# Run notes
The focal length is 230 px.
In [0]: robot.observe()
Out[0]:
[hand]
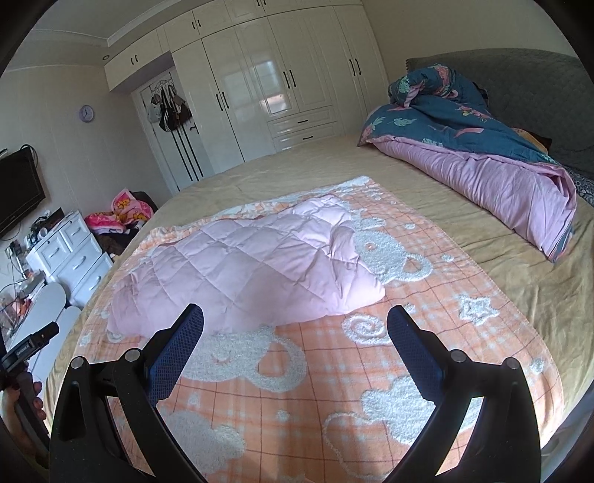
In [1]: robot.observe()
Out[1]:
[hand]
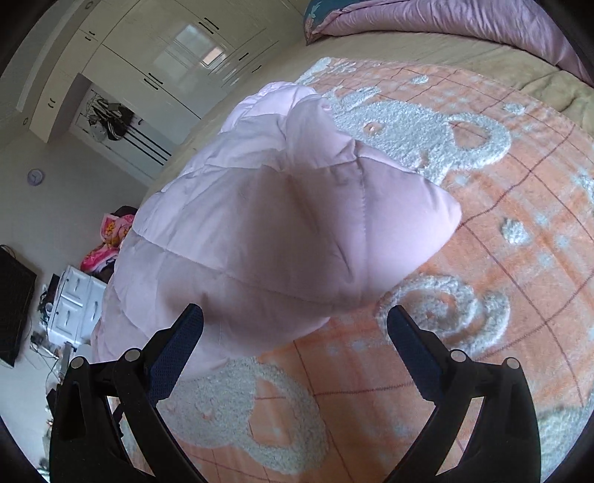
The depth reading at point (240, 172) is 143mm.
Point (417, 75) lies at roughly 208mm from the camera.
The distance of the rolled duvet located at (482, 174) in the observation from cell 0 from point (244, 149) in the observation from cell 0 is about 2513mm.
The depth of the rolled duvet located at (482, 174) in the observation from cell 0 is 417mm.
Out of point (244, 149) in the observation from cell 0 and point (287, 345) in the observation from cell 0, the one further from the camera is point (244, 149) in the observation from cell 0.
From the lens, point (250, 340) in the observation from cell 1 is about 119mm away.
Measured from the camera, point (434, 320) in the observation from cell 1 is 105mm away.
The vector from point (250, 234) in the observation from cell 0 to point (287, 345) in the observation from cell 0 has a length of 218mm.
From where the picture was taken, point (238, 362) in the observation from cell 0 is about 283mm away.
